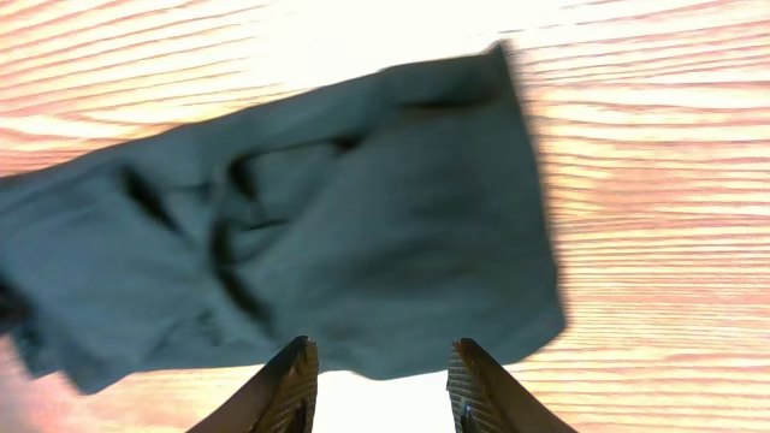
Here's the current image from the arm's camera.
Input: Where does the clothes at (x=337, y=229) sit laterally compared with the fingertips?
Output: Left by 1 inch
Input: Estimate how far from the lens the clothes at (x=337, y=229) is.
Output: Approx. 9 inches
